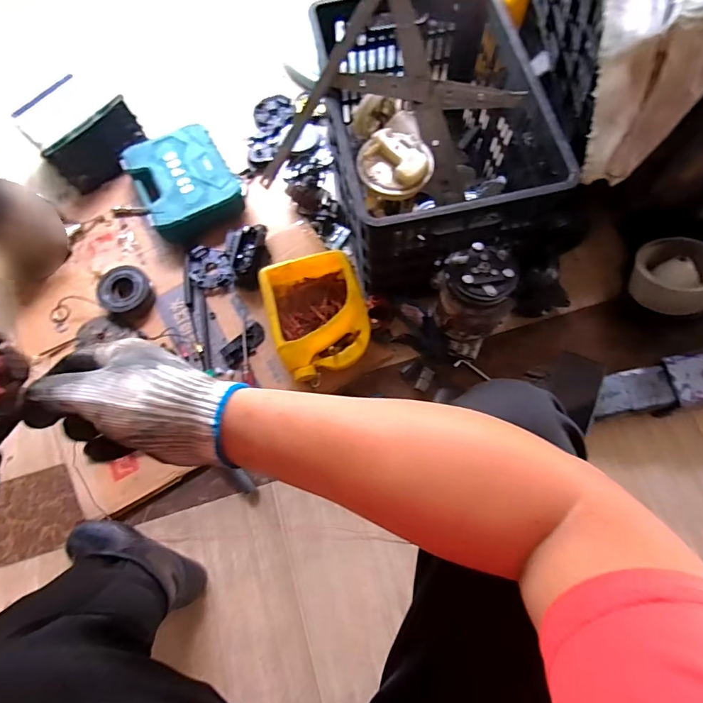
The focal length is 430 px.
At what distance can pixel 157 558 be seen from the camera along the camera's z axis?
0.718 meters

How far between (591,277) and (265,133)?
820 mm

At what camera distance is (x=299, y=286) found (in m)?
0.915

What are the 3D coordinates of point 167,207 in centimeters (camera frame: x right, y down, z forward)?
(-39.2, -30.5, 95.5)

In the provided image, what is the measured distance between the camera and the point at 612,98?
610 millimetres

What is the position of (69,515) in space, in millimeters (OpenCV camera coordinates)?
(-502, 296, 783)

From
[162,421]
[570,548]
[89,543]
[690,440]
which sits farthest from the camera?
[690,440]

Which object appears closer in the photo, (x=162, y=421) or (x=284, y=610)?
(x=162, y=421)

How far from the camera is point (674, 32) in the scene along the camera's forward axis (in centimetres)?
54.1

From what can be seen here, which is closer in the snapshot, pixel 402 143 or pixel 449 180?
pixel 402 143

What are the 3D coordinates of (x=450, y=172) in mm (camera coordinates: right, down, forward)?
(188, -332, 813)

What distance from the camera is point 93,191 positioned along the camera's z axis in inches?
42.51

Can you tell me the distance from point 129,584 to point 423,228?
630mm

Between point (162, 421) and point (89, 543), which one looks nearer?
point (162, 421)

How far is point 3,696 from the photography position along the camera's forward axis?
0.278 meters

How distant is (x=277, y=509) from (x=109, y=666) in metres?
0.441

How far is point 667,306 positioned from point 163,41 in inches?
67.74

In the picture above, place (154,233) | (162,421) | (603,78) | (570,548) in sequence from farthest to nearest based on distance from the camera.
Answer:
1. (154,233)
2. (603,78)
3. (162,421)
4. (570,548)

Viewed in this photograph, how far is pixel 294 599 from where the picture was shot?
0.718m

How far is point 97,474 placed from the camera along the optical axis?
0.793 metres

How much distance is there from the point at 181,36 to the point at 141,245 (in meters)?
1.052

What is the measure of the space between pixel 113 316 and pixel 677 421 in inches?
45.13

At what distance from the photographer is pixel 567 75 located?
0.794 metres
